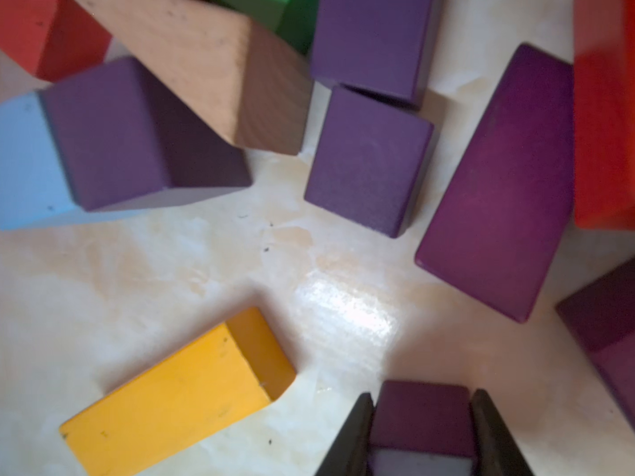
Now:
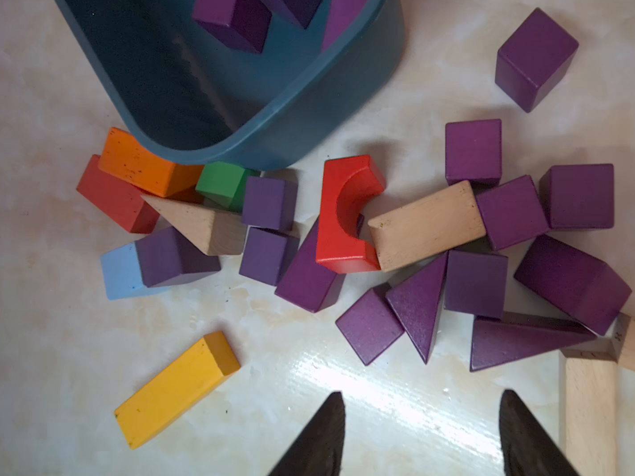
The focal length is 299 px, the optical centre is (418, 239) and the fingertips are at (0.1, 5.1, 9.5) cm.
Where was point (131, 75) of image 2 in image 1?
out of view
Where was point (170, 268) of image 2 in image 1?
[138, 169]
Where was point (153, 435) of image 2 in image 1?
[134, 473]
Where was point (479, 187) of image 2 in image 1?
out of view
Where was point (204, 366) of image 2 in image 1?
[230, 382]
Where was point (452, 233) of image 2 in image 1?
out of view
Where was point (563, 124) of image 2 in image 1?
out of view
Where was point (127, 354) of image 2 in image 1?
[76, 323]
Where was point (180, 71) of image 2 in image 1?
out of view
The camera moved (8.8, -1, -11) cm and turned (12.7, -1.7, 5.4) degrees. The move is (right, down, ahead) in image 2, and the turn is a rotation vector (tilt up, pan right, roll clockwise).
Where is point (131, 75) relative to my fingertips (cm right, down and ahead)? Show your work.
Match in image 1: out of view, so can't triangulate
Depth by eye: about 16.9 cm
Right of the camera: about -16.3 cm
Down from the camera: about -8.7 cm
Offset = (right, down, depth) - fingertips = (-16.3, -8.7, 16.9) - (0.1, 5.1, 9.5) = (-16.4, -13.8, 7.4) cm
Between the fingers? no
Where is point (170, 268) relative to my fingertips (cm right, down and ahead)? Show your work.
Match in image 1: (138, 169)
Lens distortion: small, but non-square pixels can throw off triangulation
Depth by eye: about 18.9 cm
Right of the camera = (x - centre x) * depth / focal length = (170 - 418) * 18.9 / 299 = -15.7 cm
Down from the camera = (y - centre y) * depth / focal length = (268 - 239) * 18.9 / 299 = 1.8 cm
Offset = (right, down, depth) - fingertips = (-15.7, 1.8, 18.9) - (0.1, 5.1, 9.5) = (-15.8, -3.3, 9.4) cm
Between the fingers? no
